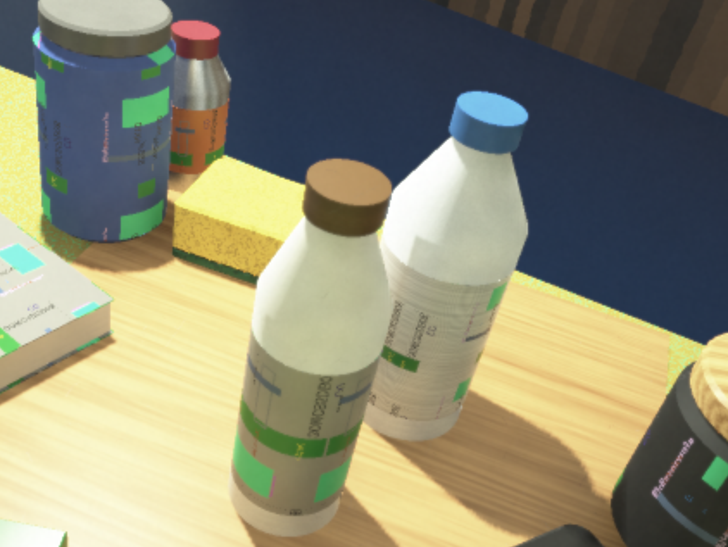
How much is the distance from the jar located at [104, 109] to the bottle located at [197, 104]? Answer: about 9.1 cm
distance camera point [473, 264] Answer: about 37.3 cm
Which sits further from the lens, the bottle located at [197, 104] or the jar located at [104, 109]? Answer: the bottle
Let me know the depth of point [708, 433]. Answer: about 35.7 cm
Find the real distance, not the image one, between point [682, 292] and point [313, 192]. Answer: about 194.5 cm
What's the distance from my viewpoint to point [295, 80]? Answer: about 261.8 cm
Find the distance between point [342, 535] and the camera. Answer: about 38.3 cm
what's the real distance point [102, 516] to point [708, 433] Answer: about 25.8 cm
